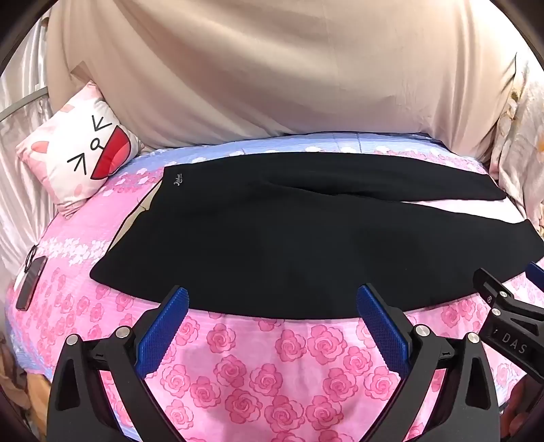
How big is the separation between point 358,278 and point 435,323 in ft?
0.37

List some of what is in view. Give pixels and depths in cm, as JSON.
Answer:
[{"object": "black pants", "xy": [306, 238], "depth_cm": 28.3}, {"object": "bed", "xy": [258, 371], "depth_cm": 16.2}]

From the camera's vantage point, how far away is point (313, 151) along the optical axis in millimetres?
501

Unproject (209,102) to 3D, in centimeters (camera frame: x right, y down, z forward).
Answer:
(-17.1, -33.6, 47.2)

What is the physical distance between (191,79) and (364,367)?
2.088ft

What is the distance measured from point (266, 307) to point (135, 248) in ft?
0.76

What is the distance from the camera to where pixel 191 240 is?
0.972 ft

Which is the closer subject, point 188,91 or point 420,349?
point 420,349

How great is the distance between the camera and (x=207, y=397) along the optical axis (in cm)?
14.0

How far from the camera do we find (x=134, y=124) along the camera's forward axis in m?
0.52

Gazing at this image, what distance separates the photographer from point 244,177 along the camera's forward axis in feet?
1.32

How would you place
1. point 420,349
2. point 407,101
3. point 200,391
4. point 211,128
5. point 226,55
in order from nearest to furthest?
point 420,349
point 200,391
point 226,55
point 407,101
point 211,128

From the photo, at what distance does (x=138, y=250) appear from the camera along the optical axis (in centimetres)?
28.4

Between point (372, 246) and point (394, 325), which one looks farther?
point (372, 246)

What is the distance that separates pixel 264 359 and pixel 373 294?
0.431ft

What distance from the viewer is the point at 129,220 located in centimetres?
35.3

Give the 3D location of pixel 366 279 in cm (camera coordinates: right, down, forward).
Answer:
(11.0, 6.0, 22.8)

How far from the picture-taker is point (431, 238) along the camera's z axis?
260mm
